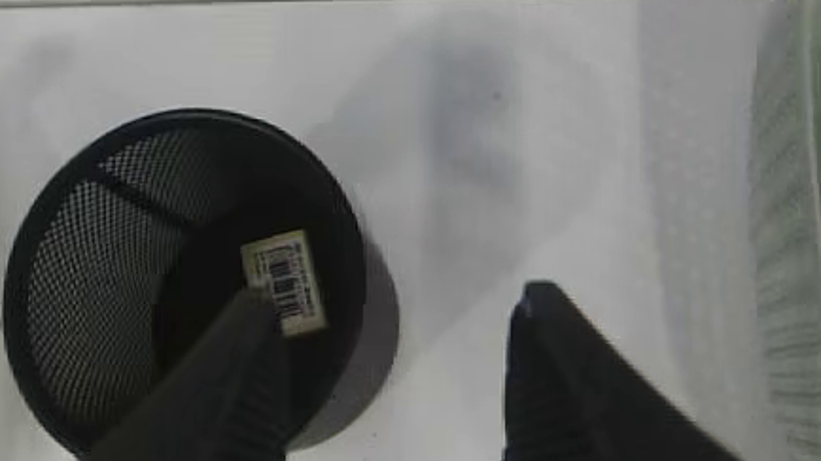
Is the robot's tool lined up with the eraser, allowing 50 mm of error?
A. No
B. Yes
A
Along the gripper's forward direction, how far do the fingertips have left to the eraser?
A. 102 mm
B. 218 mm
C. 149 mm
C
